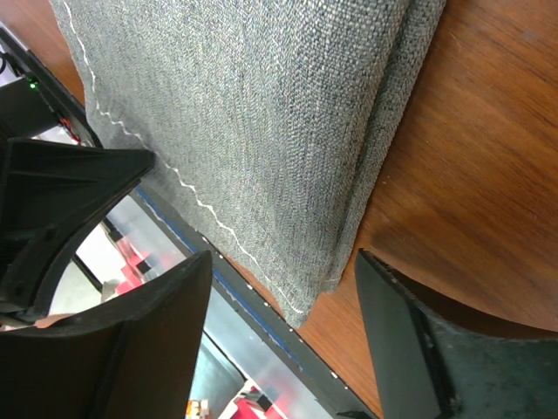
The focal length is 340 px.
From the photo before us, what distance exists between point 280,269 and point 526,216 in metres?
0.125

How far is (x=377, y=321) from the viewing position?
11.4 centimetres

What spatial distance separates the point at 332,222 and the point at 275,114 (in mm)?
49

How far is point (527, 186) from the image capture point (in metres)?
0.091

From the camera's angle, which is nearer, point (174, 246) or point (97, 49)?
point (97, 49)

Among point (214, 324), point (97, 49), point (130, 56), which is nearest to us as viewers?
point (130, 56)

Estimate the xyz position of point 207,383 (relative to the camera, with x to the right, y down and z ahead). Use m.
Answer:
(-0.259, 0.553, 1.118)

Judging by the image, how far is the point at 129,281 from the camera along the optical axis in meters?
1.065

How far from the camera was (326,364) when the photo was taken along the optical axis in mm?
321

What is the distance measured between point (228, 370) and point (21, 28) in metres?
1.017

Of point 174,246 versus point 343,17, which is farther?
point 174,246

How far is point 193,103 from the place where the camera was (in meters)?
0.176

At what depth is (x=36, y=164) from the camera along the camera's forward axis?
0.678ft

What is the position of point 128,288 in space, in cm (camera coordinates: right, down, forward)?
(-48.9, 22.8, 105.9)

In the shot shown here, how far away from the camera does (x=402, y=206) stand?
0.419 ft

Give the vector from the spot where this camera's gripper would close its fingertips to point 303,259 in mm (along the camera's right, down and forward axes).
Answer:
(10, 4, 22)

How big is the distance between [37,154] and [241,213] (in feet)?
0.434

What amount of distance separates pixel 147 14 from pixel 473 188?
0.161 m

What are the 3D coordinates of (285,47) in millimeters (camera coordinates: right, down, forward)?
(0, -50, 102)

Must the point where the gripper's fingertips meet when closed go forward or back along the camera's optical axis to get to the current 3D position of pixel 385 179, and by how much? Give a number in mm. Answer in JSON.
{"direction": "back", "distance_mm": 24}

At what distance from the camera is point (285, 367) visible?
1.415ft

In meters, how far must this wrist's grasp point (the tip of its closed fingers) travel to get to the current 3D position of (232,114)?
0.067

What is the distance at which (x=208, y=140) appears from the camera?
18.3 centimetres

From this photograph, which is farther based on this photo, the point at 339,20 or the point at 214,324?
the point at 214,324

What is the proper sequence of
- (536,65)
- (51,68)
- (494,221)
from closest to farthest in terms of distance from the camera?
(536,65) → (494,221) → (51,68)

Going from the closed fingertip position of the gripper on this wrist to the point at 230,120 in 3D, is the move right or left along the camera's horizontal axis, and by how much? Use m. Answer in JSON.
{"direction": "left", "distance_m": 0.024}

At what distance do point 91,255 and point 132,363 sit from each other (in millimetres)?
2616
